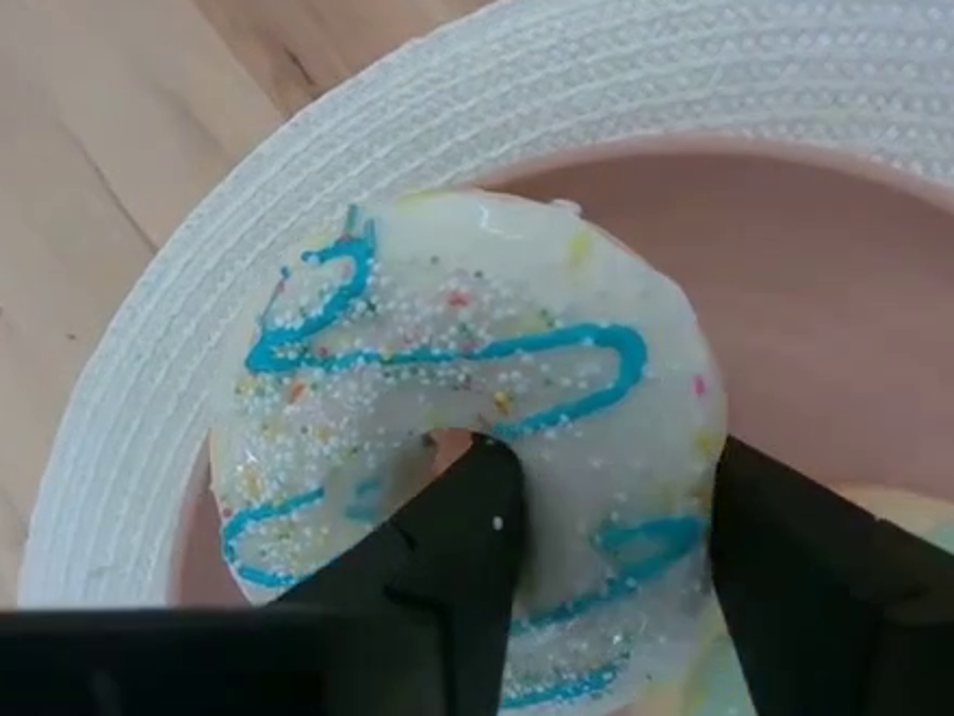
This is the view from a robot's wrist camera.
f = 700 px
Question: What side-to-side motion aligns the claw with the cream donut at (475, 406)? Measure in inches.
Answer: 0.7 in to the left

